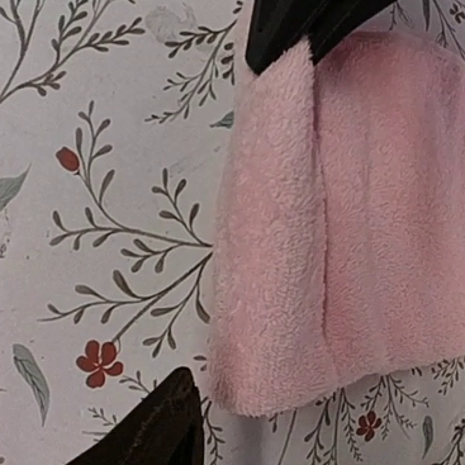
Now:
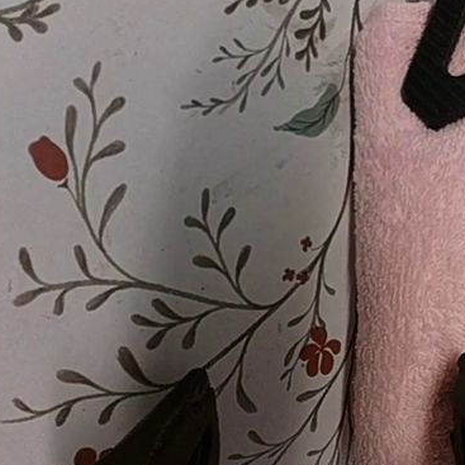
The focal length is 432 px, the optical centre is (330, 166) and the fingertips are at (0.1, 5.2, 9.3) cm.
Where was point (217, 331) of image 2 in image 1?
[178, 261]
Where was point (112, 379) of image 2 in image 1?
[109, 291]
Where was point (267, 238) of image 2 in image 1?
[211, 198]
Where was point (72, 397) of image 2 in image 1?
[84, 303]
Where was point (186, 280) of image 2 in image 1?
[156, 227]
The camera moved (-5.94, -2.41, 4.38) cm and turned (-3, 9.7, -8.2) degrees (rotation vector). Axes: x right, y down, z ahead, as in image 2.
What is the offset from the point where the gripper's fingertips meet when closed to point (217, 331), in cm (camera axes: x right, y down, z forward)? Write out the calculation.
Same point in image 1: (178, 261)
Lens distortion: significant, but it mostly cancels in the depth
With the camera's turn undone = (178, 261) rotated by (3, -9.7, 8.2) degrees = (80, 215)
Parallax in x = 80 - 217 = -137 px
Pixels from centre = 80 - 330 = -250 px
Depth = (focal length × move right - pixels from centre × move ahead) / parallax = (432 × (-5.94) - (-250) × 4.38) / (-137) = (-2566.08 - (-1095)) / (-137) = -1471.08 / (-137) = 10.7 cm
Right of the camera ≈ -3.0 cm
Down from the camera ≈ 4.4 cm
Offset = (right, down, depth) - fingertips = (-3.0, 4.4, 10.7) - (0.1, 5.2, 9.3) = (-3.1, -0.8, 1.4) cm
Between the fingers? no
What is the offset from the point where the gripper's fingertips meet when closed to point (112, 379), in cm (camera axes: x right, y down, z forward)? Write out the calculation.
Same point in image 1: (109, 291)
Lens distortion: too large to triangulate
Estimated depth ≈ 8.4 cm
Right of the camera ≈ -5.1 cm
Down from the camera ≈ 5.0 cm
Offset = (right, down, depth) - fingertips = (-5.1, 5.0, 8.4) - (0.1, 5.2, 9.3) = (-5.2, -0.2, -0.9) cm
Between the fingers? no
